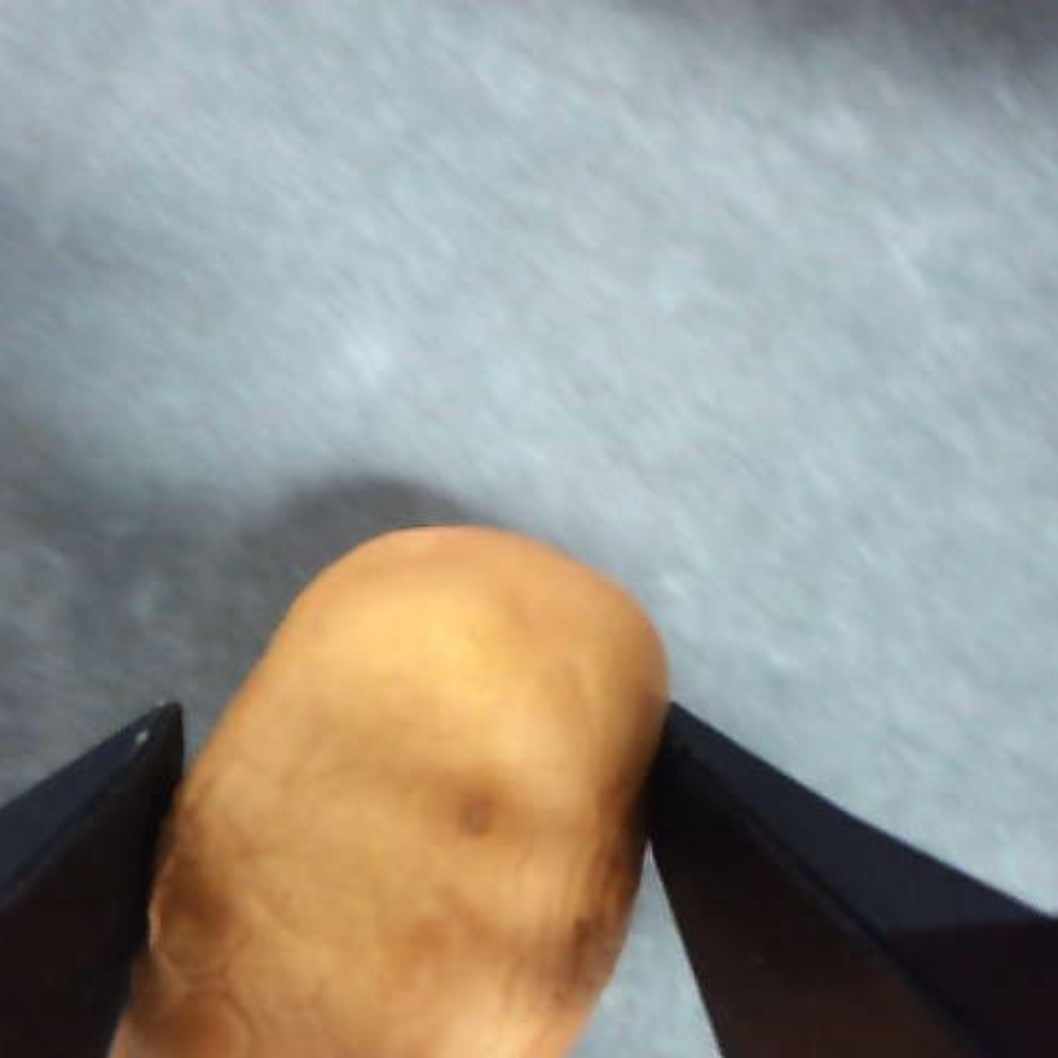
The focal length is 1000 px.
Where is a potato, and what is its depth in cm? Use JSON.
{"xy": [400, 854], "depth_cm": 10.1}
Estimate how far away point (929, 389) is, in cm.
17.1
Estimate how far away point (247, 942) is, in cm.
10.1
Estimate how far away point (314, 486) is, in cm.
17.4
